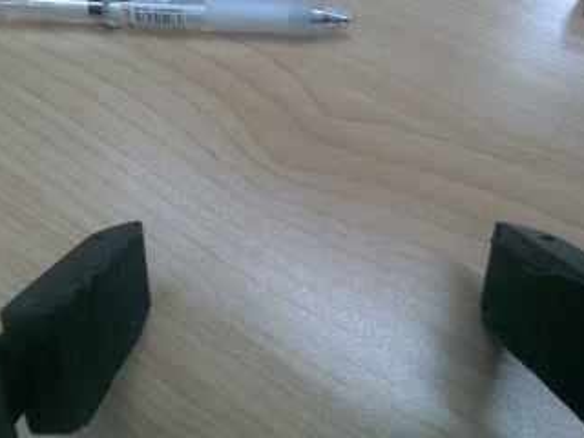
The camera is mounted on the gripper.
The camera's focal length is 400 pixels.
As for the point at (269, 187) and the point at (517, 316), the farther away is the point at (269, 187).
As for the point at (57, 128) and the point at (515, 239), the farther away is the point at (57, 128).
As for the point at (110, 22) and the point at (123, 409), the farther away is the point at (110, 22).
